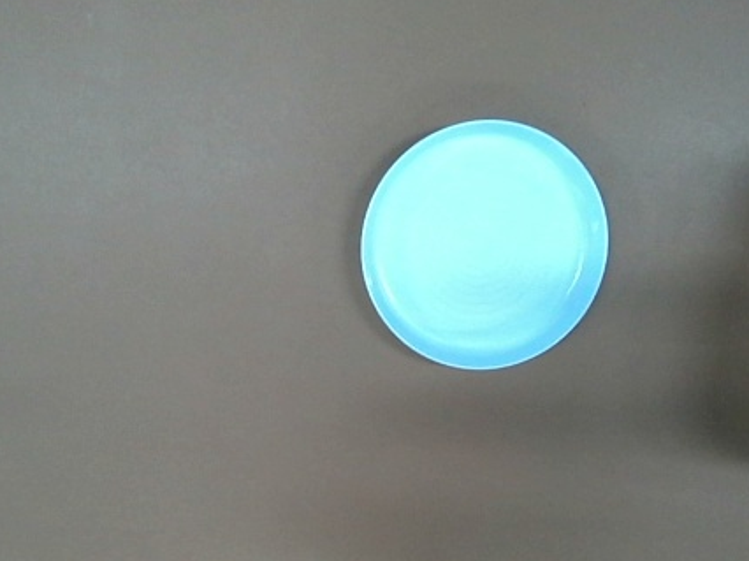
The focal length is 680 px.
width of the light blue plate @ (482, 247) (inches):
7.3
